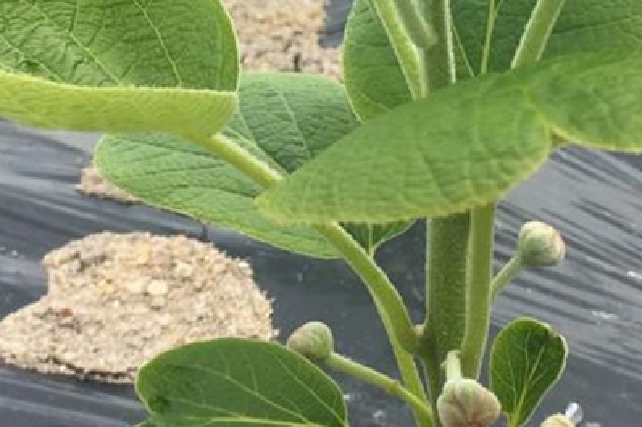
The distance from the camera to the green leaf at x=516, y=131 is 27 cm.
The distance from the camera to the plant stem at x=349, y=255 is 33 cm.
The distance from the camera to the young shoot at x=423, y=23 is 31 cm.
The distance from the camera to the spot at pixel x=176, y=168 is 34 cm.
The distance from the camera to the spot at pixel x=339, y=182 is 28 cm.
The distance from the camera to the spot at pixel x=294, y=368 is 36 cm.
